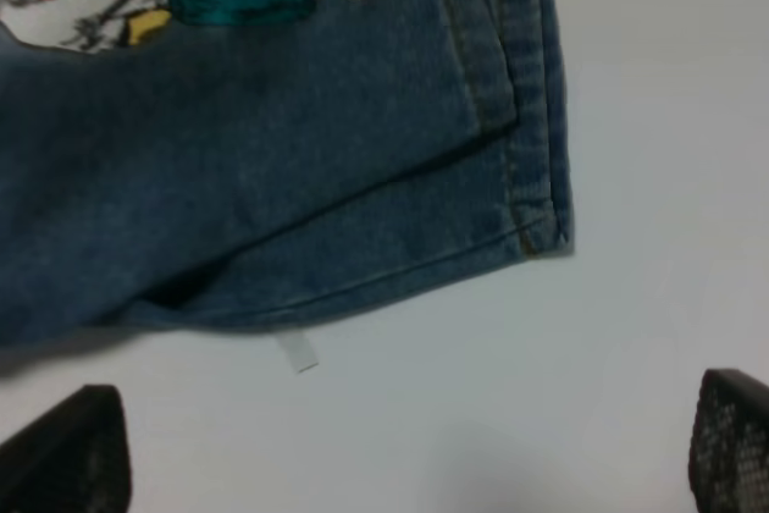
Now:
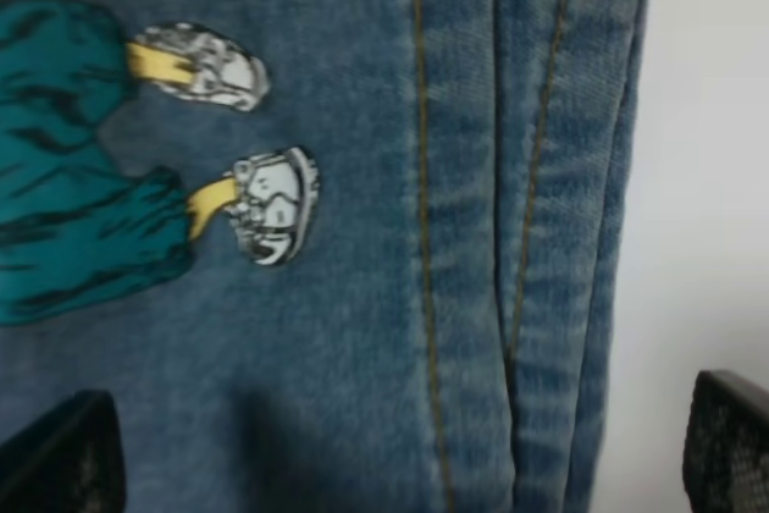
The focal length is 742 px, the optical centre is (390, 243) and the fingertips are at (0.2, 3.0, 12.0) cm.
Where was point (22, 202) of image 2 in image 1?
out of view
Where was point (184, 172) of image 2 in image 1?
out of view
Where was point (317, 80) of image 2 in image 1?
out of view
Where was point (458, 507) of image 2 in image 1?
[484, 109]
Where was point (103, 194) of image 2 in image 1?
out of view
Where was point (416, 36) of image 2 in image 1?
out of view
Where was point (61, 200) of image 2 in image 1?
out of view
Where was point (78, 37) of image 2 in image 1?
out of view
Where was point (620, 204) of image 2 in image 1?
out of view
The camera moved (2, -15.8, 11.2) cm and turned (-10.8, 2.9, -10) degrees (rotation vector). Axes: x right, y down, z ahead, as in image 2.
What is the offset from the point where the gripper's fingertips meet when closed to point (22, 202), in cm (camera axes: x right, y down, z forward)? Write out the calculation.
Same point in image 1: out of view, so can't triangulate
Depth: about 14.0 cm
Right of the camera = (x - centre x) * depth / focal length = (22 - 390) * 14.0 / 742 = -6.9 cm
Down from the camera = (y - centre y) * depth / focal length = (202 - 243) * 14.0 / 742 = -0.8 cm
Offset = (right, down, depth) - fingertips = (-6.9, -0.8, 14.0) - (0.2, 3.0, 12.0) = (-7.1, -3.8, 2.0) cm
Between the fingers? no
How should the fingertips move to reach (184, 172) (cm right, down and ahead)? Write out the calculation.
Same point in image 1: out of view, so can't triangulate
Depth: about 15.7 cm
Right of the camera = (x - centre x) * depth / focal length = (184 - 390) * 15.7 / 742 = -4.4 cm
Down from the camera = (y - centre y) * depth / focal length = (172 - 243) * 15.7 / 742 = -1.5 cm
Offset = (right, down, depth) - fingertips = (-4.4, -1.5, 15.7) - (0.2, 3.0, 12.0) = (-4.6, -4.5, 3.7) cm
Between the fingers? no
